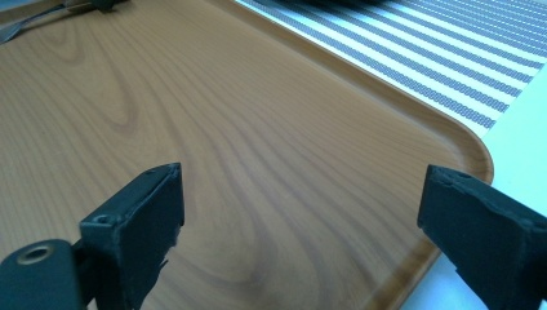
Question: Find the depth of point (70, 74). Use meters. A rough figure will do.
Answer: 0.21m.

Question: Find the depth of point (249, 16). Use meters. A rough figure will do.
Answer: 0.25m.

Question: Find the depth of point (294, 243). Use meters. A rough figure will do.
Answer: 0.13m.

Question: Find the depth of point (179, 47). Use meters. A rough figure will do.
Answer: 0.23m.

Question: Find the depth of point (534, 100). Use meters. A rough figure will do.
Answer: 0.19m.

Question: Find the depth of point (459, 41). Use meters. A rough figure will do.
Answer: 0.24m.

